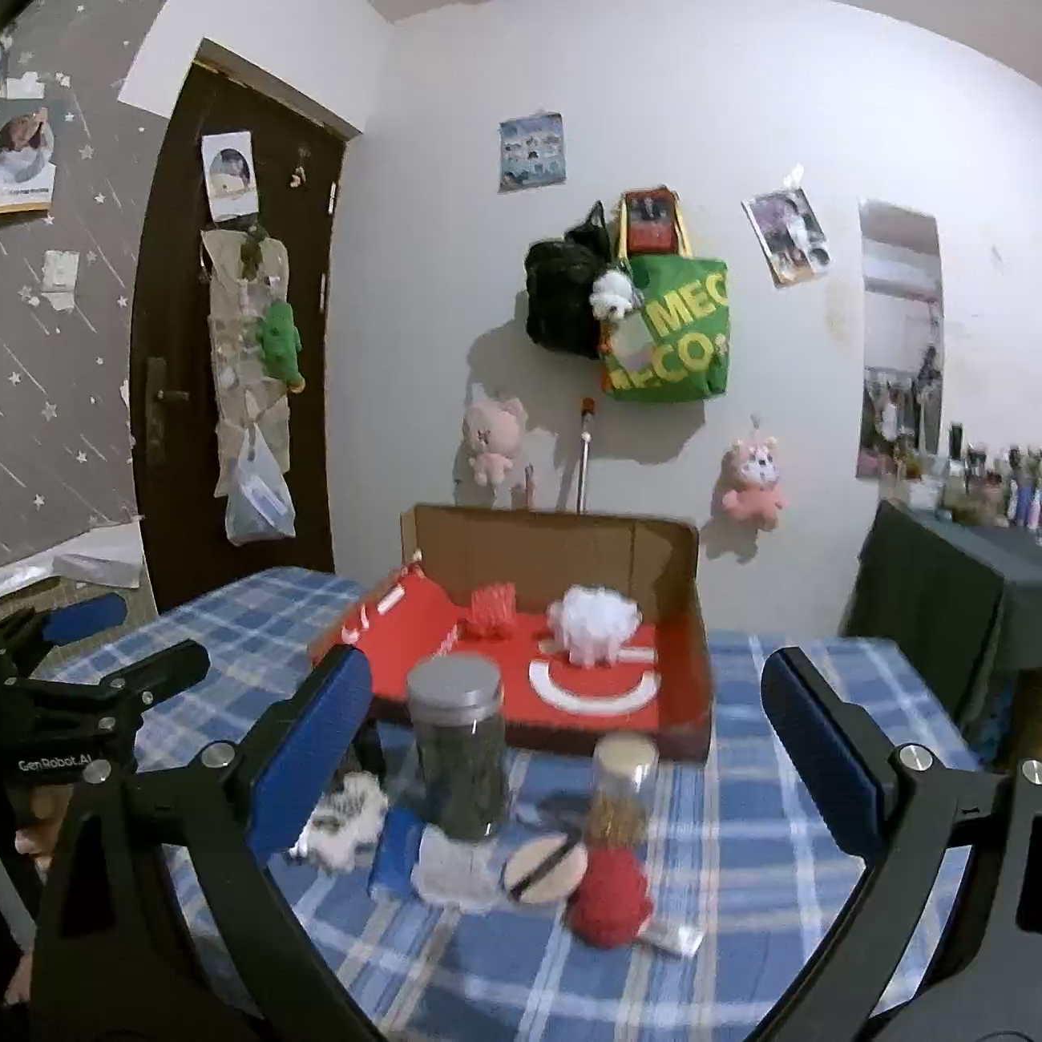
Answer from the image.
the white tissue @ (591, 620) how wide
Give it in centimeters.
Roughly 8.5 centimeters.
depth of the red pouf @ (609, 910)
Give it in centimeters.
Roughly 20.5 centimeters.
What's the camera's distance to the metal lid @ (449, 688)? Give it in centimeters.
Roughly 26.1 centimeters.
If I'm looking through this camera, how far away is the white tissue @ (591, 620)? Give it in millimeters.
Roughly 510 millimeters.
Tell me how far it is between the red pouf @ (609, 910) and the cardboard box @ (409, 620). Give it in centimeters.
Roughly 41.7 centimeters.
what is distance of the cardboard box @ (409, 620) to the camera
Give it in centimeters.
Roughly 55.5 centimeters.
